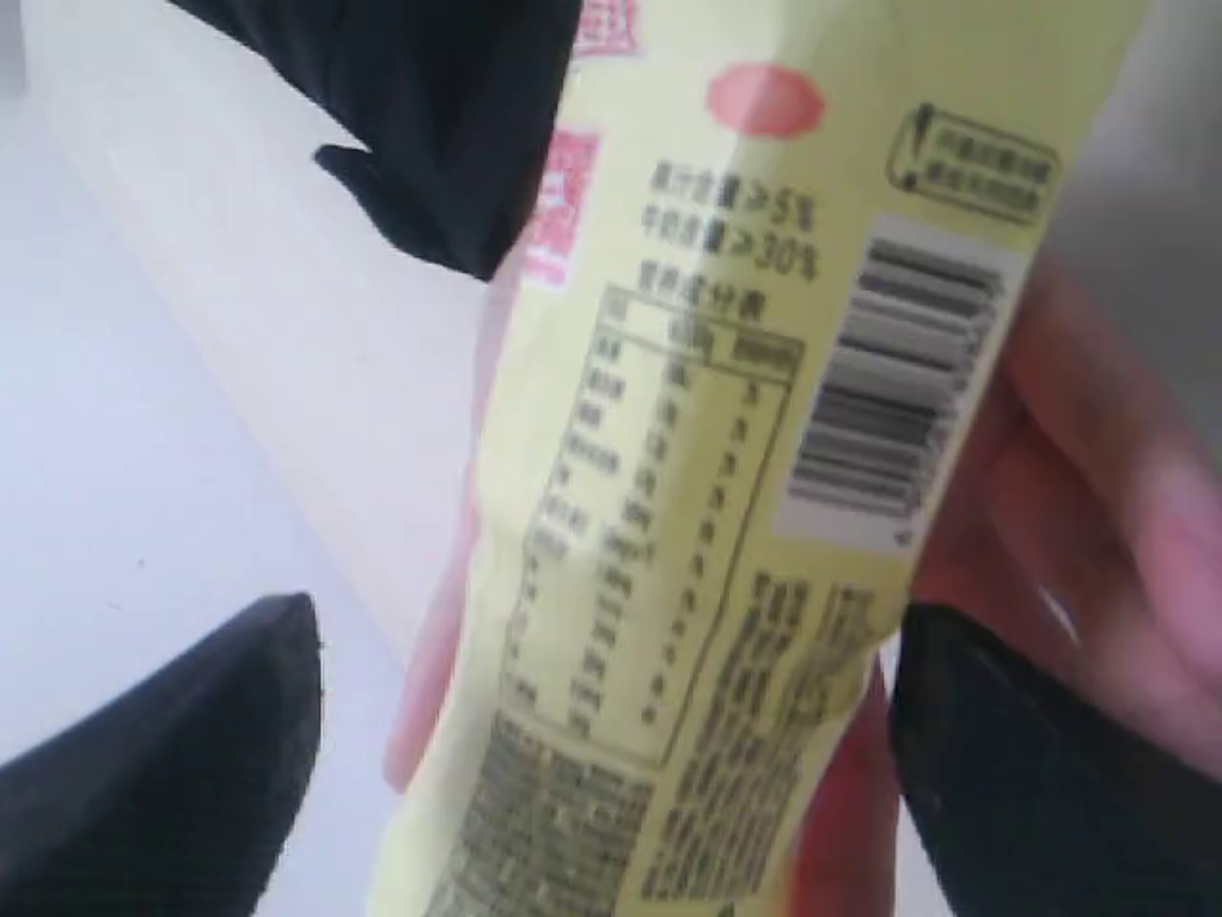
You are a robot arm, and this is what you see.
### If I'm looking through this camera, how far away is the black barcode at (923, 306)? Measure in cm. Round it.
8 centimetres

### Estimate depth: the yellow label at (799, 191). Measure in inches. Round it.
3 inches

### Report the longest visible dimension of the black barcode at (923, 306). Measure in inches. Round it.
1 inch

